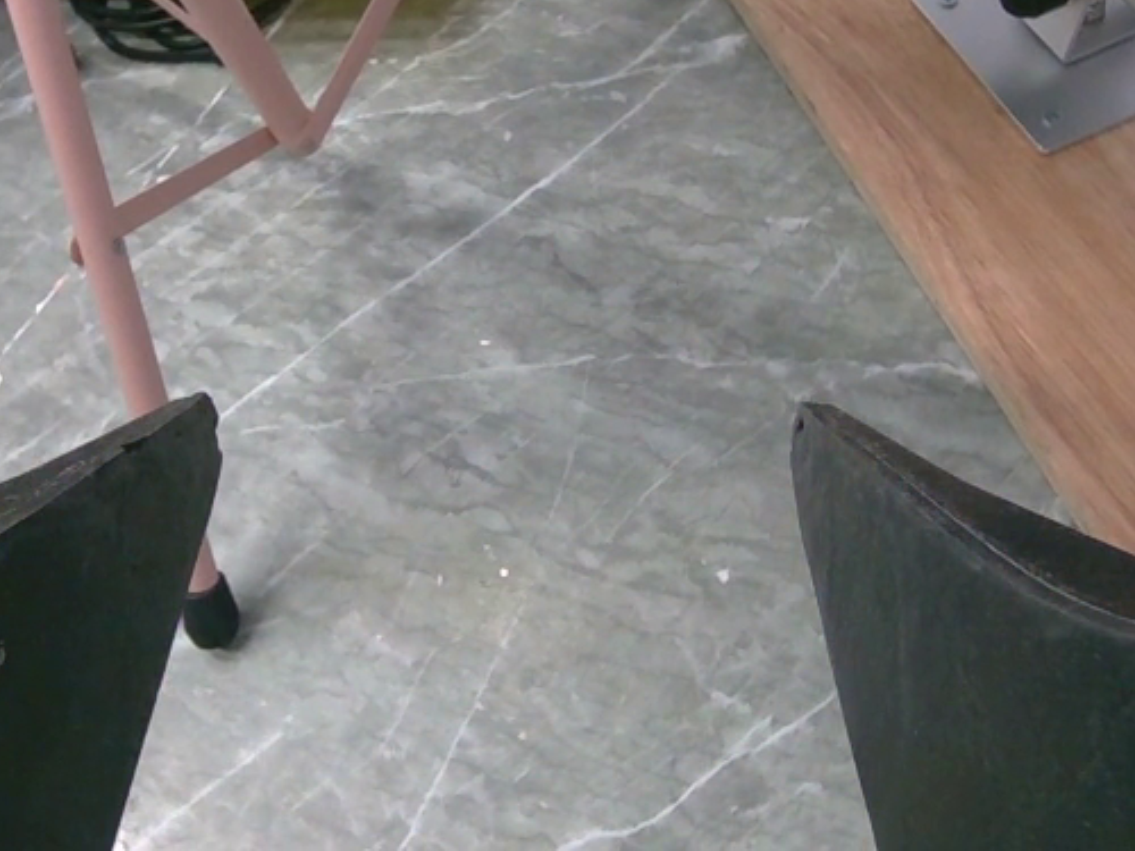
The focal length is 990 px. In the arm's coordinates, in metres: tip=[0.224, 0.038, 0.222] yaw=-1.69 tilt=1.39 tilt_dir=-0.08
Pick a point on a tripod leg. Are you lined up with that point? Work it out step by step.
Tripod leg: pixel (26, 17)
Where the gripper would land, going straight down: (659, 669)
Offset right in the image ≈ -0.146 m
Offset up in the image ≈ 0.146 m
Image right, in the arm's axes = (cos(yaw), sin(yaw)) = (cos(-1.69), sin(-1.69)) = (-0.119, -0.993)
Image up, in the arm's axes = (-sin(yaw), cos(yaw)) = (0.993, -0.119)
Move = offset right · image right + offset up · image up = -0.146 · (-0.119, -0.993) + 0.146 · (0.993, -0.119) = (0.162, 0.128) m
Target = tip + move = (0.224, 0.038) + (0.162, 0.128) = (0.386, 0.166) m
Distance to move = √(0.162² + 0.128²) = 0.206 m
Lined up (within 0.02 m)? 0.206 ≥ 0.02, so no
